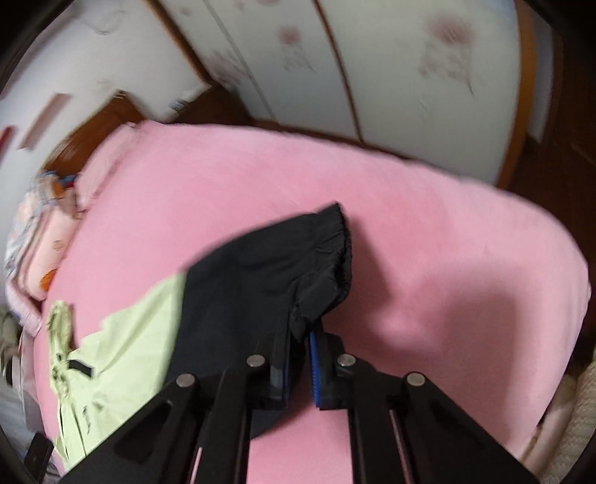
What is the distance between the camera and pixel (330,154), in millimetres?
267 mm.

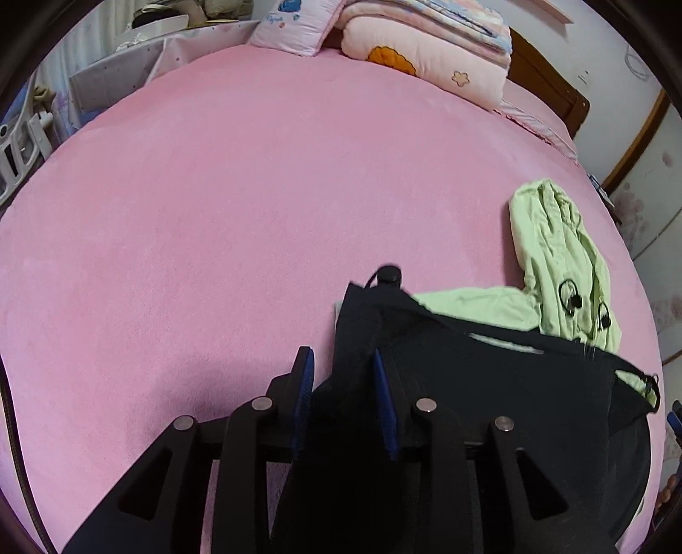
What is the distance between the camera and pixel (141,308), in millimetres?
139 mm.

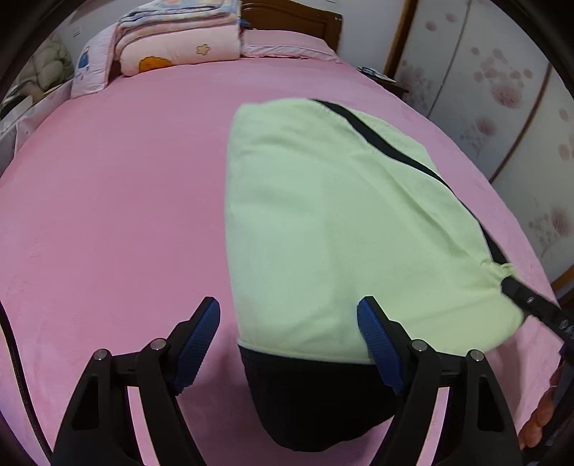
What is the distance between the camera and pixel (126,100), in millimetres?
420 mm.

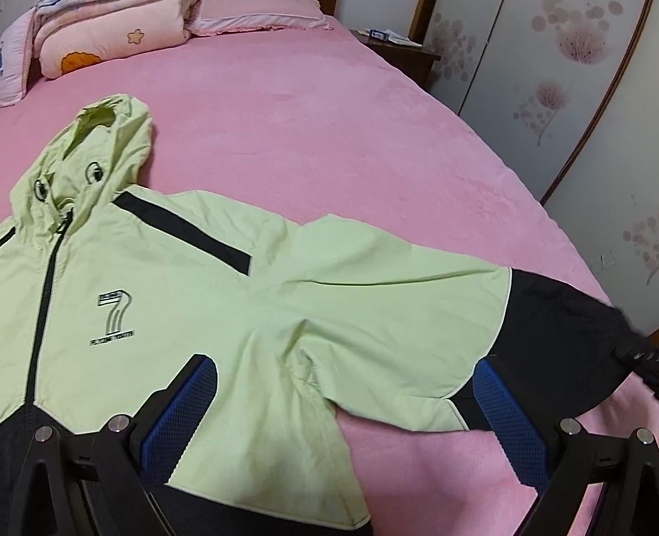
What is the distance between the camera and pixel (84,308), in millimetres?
235 mm.

